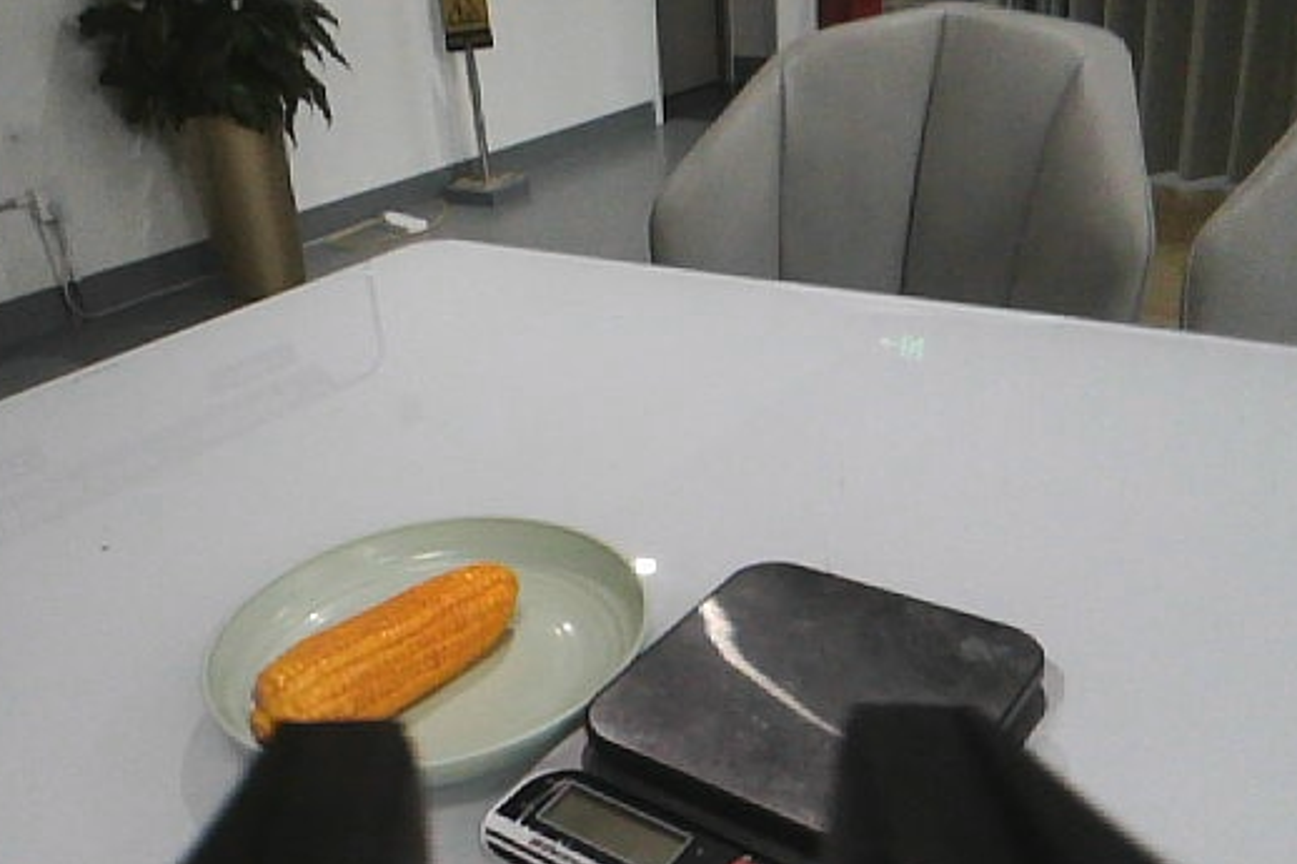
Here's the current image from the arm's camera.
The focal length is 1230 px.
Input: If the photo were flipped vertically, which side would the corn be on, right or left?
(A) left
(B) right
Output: (A)
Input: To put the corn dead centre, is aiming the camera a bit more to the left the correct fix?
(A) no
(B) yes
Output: (B)
